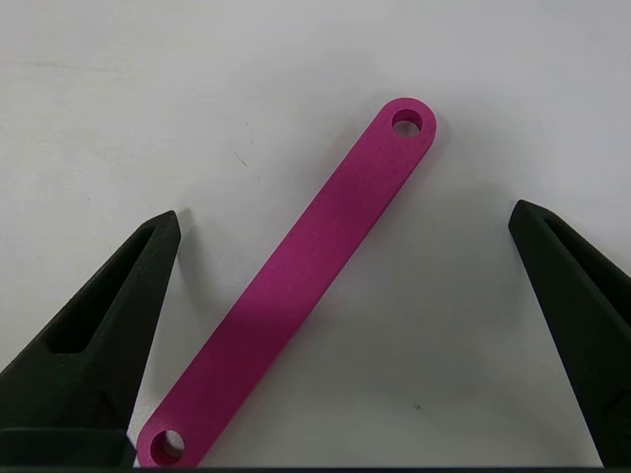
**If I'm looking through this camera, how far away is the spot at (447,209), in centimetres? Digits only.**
12.5

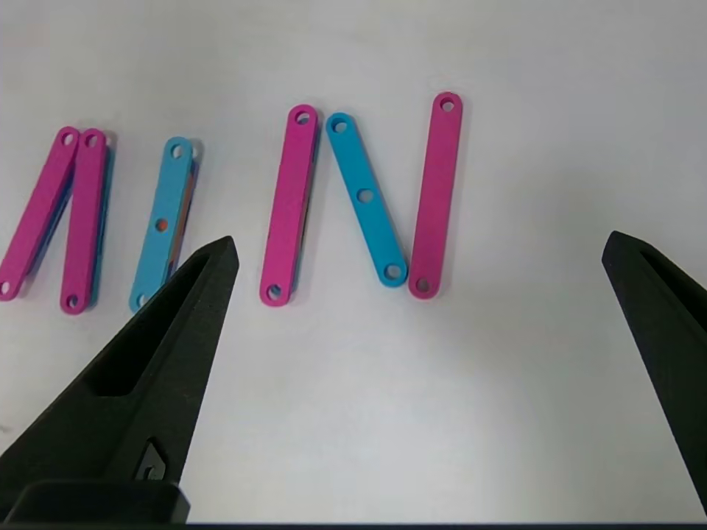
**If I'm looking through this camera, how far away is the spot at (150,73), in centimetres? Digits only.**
35.8

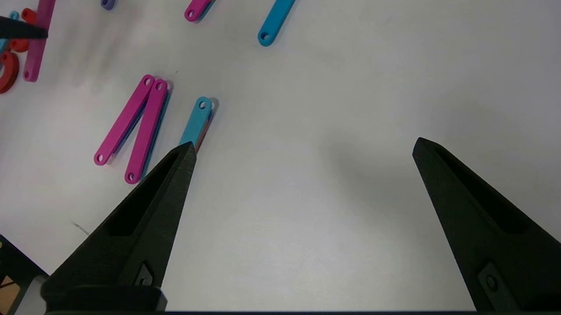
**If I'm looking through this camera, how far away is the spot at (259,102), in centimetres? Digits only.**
30.9

